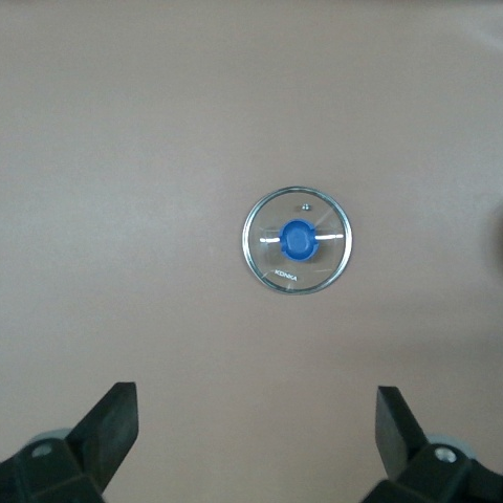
Question: What's the forward offset of the lid from the fingertips along the tool axis? No need to be exact.
Answer: About 44 cm.

Question: The lid is on the left or the right of the end effector?
Answer: Right, as far as I can tell.

Question: Up or down relative to the camera picture to get the arm pointing at the lid?
Answer: Camera frame says up.

